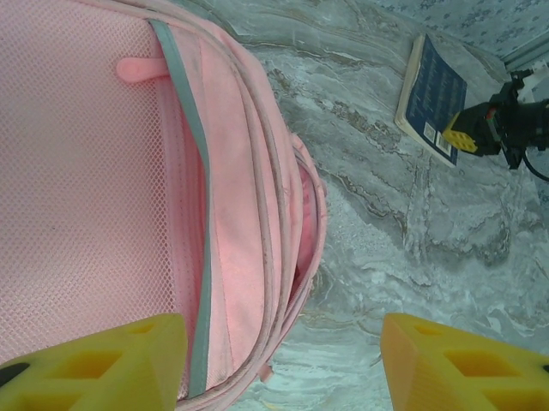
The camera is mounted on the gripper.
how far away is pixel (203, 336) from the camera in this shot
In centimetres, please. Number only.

17.5

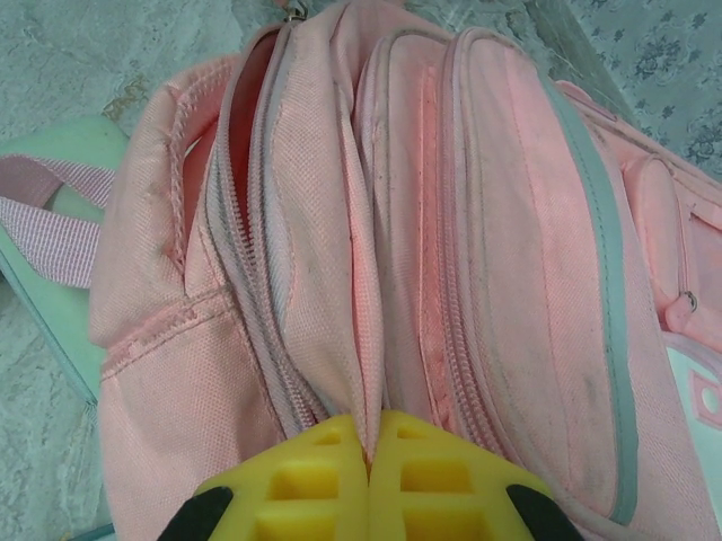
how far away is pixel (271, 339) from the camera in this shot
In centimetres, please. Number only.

10.0

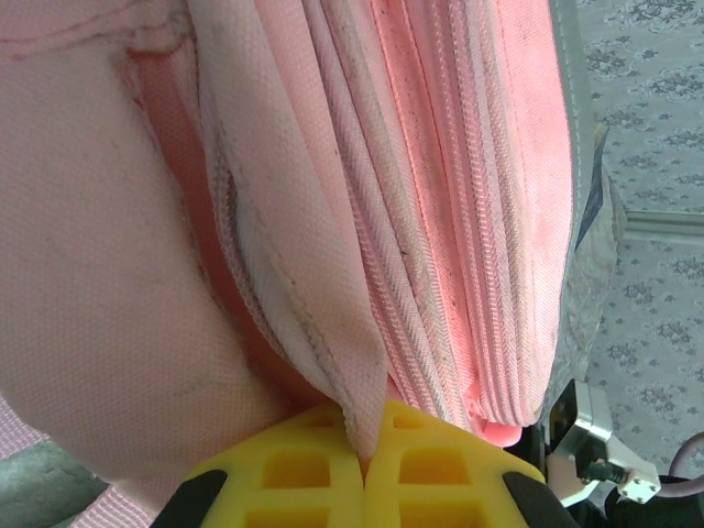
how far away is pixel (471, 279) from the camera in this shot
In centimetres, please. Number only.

10.6

